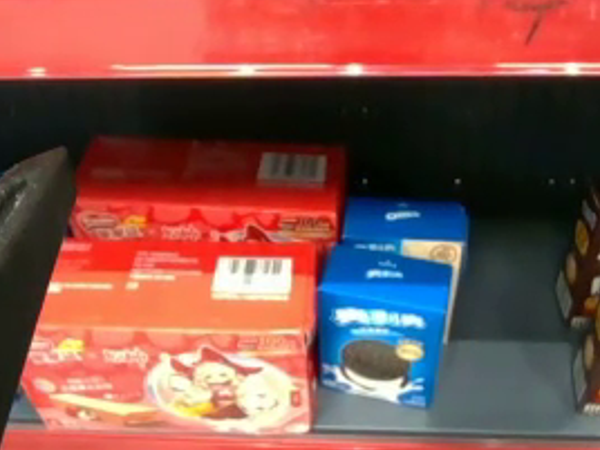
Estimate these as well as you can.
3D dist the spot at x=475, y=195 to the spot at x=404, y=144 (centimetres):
11
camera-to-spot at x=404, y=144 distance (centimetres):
78
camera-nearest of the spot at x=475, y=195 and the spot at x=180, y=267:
spot at x=180, y=267
